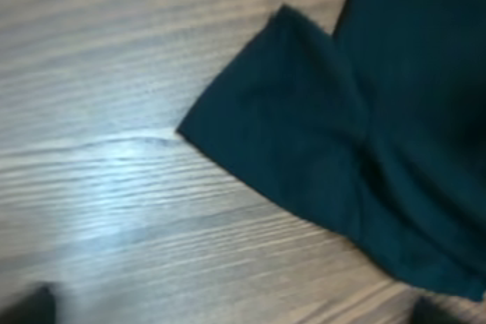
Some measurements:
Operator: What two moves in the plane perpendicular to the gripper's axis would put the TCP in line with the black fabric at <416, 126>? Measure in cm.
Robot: right 17.8 centimetres, down 10.7 centimetres
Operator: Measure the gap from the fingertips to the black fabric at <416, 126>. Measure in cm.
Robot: 39.9 centimetres
